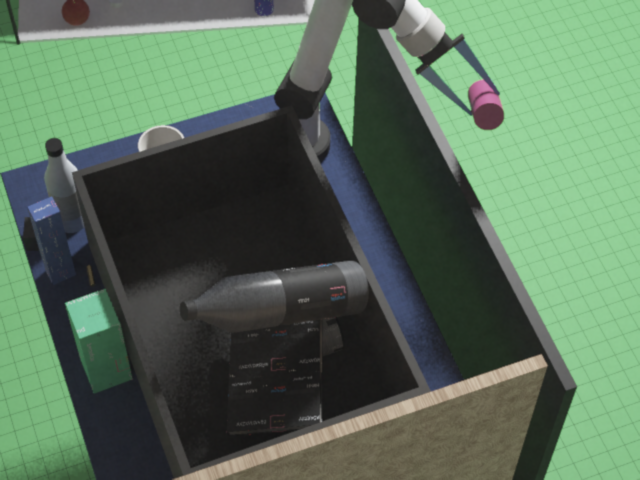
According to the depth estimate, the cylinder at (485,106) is 2.35 m from the camera.
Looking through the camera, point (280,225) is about 2.62 m away.
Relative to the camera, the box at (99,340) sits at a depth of 2.30 m.
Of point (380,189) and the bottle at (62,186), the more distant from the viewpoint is point (380,189).
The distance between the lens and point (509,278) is 2.32 m.
